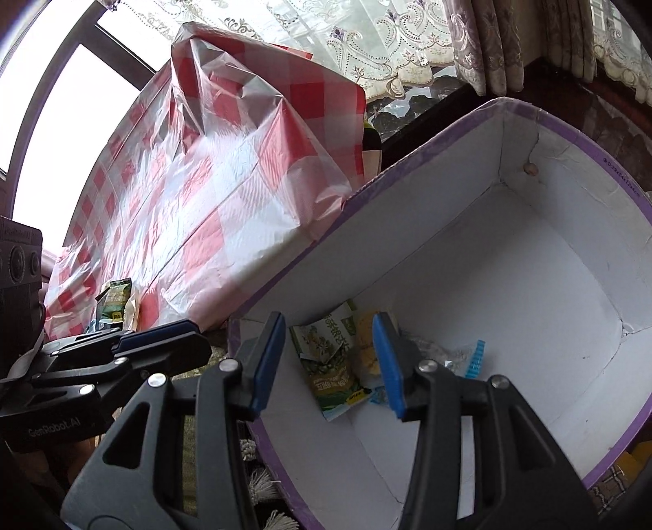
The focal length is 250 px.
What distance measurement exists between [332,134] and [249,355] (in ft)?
1.144

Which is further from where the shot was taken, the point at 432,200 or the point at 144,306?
the point at 144,306

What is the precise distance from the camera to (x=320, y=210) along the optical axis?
5.95 inches

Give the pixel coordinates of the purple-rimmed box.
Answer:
(562, 135)

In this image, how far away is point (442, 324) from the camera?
8.11 inches

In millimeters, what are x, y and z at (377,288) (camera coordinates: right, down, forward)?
(49, 35, 257)

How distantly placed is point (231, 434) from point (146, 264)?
300mm

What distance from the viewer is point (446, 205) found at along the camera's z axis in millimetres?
217

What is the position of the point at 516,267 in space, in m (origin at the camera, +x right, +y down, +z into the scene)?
(0.178, 0.013, 0.191)

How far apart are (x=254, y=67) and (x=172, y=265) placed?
9.91 inches

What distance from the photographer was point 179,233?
0.231m

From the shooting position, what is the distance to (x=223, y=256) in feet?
0.569

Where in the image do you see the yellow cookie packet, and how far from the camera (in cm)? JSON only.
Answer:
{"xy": [366, 347], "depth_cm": 21.9}

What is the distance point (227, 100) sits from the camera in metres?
0.195

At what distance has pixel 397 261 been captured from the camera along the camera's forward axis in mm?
252

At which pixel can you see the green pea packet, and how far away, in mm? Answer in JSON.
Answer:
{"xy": [330, 367], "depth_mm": 217}

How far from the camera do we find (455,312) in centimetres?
20.5

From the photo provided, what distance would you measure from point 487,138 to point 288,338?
0.267m

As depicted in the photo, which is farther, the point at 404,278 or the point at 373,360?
the point at 404,278

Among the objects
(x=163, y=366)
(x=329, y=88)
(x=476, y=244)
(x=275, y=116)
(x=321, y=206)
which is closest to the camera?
(x=163, y=366)
